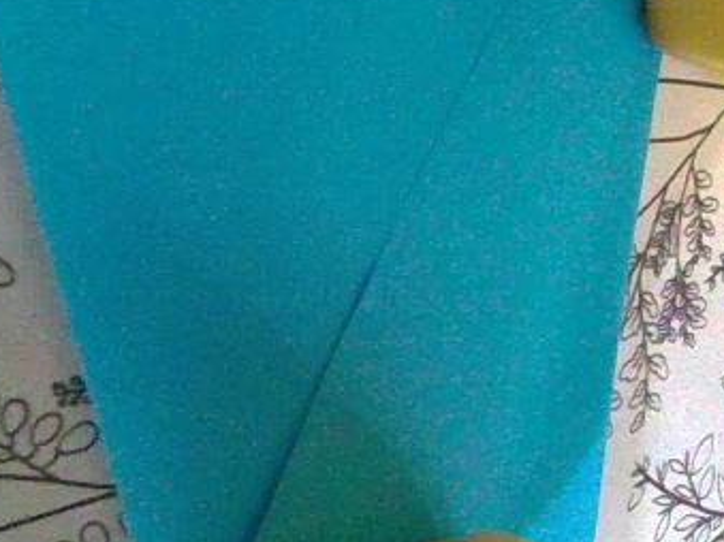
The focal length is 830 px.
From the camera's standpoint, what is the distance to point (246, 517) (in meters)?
0.08

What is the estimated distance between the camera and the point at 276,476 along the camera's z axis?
80 millimetres

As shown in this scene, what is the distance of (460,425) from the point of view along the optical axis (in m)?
0.09

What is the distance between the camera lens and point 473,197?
3.45 inches

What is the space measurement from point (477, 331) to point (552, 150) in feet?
0.07

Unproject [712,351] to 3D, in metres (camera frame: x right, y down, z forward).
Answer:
(0.050, 0.011, 0.114)

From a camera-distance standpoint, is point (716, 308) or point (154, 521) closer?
point (154, 521)

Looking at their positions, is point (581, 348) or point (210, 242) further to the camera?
point (581, 348)

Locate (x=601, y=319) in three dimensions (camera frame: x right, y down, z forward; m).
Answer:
(0.030, 0.006, 0.100)

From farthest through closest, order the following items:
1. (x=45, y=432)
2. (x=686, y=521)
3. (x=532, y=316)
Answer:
(x=686, y=521)
(x=532, y=316)
(x=45, y=432)

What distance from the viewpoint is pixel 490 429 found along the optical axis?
0.09m

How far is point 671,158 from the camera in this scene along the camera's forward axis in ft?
0.34

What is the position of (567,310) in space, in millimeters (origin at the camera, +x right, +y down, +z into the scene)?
(24, 5, 97)

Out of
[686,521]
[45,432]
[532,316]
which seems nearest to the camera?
[45,432]

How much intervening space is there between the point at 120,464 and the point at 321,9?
0.04 m

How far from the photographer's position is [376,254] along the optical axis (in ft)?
0.27

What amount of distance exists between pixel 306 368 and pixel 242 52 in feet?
0.10

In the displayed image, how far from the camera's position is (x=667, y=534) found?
0.372 feet

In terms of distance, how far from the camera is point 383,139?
0.08 m

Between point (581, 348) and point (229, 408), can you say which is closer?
point (229, 408)

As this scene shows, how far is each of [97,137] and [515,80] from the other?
0.143ft
